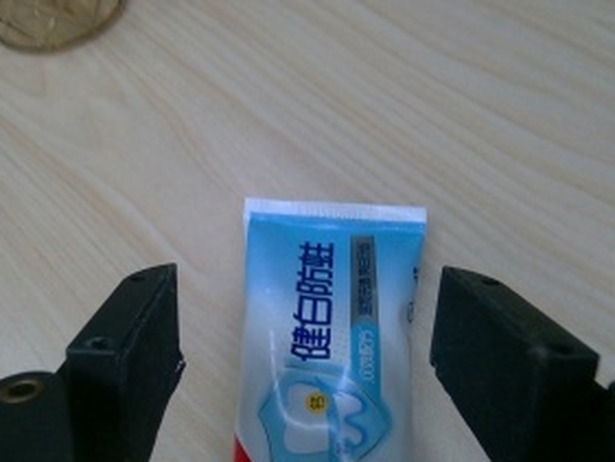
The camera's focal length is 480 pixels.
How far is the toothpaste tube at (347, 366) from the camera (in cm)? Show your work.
True size ≈ 4.6 cm
Opposite edges: (244, 361), (408, 370)
Size in pixels = √((408 − 244)² + (370 − 361)²) = 164 px
Depth = focal length × true size ÷ size in pixels = 480 × 4.6 ÷ 164 = 13.5 cm
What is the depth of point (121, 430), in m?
0.07
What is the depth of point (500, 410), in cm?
7.7
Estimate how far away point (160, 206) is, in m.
0.17
